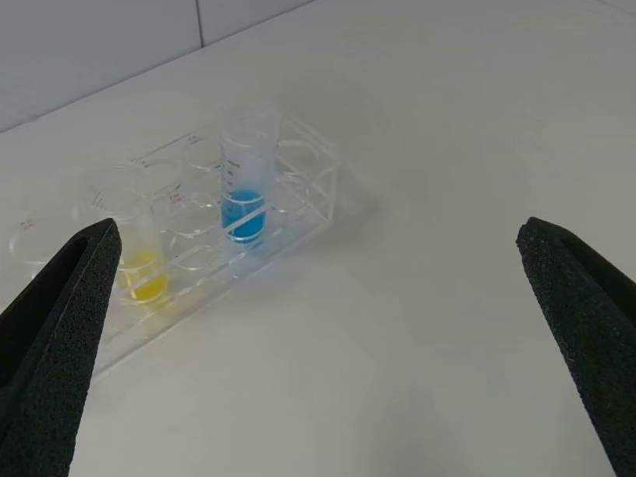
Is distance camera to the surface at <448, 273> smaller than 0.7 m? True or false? true
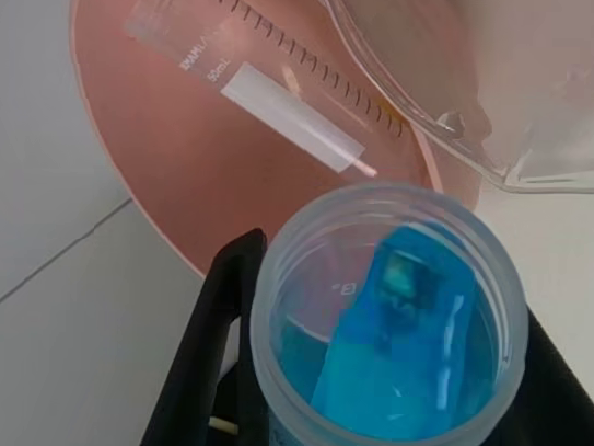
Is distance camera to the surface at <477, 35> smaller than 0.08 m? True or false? false
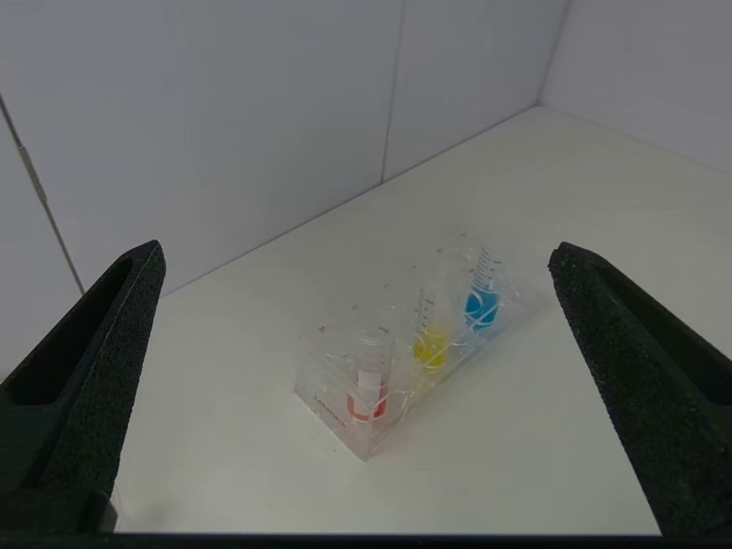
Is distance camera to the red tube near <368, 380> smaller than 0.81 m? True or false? true
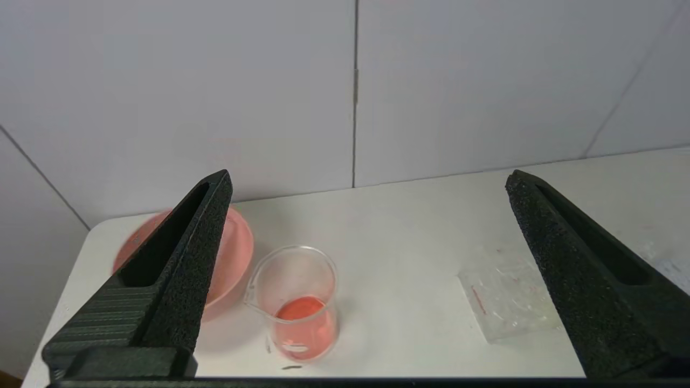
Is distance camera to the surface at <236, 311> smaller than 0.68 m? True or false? true
